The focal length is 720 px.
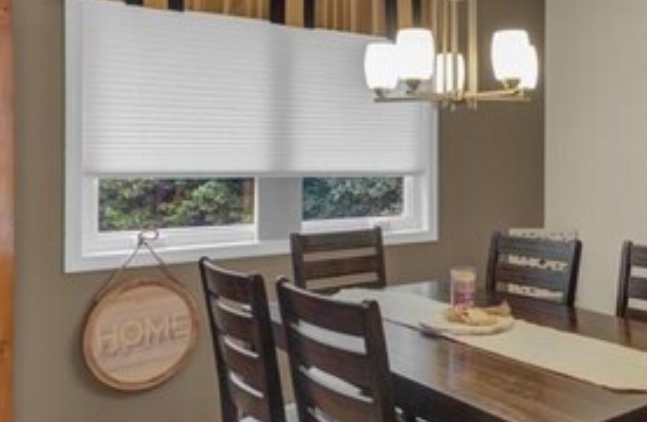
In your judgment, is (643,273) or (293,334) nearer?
(293,334)

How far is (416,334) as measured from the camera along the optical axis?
2209mm

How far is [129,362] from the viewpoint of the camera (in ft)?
10.7

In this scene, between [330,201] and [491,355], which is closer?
[491,355]

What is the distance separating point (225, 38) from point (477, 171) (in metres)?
1.63

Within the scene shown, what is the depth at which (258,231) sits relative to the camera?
11.8 feet

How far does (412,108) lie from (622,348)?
222 cm

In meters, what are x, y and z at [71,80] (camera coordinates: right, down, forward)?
(-0.98, -0.53, 3.14)

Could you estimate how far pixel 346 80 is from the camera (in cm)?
370

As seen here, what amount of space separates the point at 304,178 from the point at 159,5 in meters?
1.04

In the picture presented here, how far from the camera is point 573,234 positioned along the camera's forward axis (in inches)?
164

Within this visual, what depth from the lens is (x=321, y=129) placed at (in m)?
3.66

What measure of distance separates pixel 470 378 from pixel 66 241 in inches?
78.0

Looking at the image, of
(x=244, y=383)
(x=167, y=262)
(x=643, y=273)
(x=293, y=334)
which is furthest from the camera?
(x=167, y=262)

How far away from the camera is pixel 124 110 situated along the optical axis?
3232mm

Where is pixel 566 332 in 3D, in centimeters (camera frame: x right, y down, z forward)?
(75, 38, 214)

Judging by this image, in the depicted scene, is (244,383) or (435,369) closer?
(435,369)

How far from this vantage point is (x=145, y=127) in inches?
129

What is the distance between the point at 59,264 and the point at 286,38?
55.2 inches

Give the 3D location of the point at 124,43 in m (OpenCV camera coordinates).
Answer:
(-0.80, -0.71, 3.22)

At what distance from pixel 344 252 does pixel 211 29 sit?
1197 mm

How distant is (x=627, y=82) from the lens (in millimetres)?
3786

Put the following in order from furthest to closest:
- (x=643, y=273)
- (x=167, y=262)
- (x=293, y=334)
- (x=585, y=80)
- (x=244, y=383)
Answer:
(x=585, y=80), (x=167, y=262), (x=643, y=273), (x=244, y=383), (x=293, y=334)
